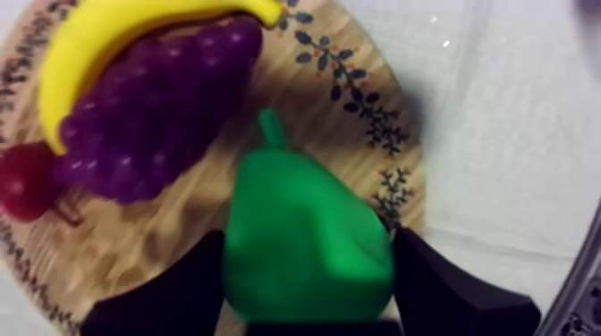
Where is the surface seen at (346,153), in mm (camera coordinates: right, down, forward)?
(25, -9, 186)

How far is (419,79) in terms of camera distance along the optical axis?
0.184 meters

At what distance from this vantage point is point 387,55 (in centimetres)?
18.1

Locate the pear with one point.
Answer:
[304, 238]

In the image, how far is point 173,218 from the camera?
20.5 centimetres

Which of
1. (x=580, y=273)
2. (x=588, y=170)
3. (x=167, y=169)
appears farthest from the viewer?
(x=580, y=273)

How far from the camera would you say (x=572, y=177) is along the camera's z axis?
7.92 inches

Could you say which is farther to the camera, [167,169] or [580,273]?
[580,273]

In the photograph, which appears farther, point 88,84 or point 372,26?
point 372,26

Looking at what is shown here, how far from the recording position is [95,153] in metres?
0.137

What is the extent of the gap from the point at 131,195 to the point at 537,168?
0.254 meters

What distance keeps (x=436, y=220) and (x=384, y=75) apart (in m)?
0.099

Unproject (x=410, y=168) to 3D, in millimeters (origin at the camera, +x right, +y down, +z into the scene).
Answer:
(60, -1, 185)

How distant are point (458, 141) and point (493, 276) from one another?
4.34 inches

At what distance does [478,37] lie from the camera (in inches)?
6.97

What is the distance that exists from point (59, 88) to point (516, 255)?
31.3cm

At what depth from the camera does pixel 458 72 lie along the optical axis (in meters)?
0.183

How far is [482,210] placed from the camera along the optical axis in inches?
8.11
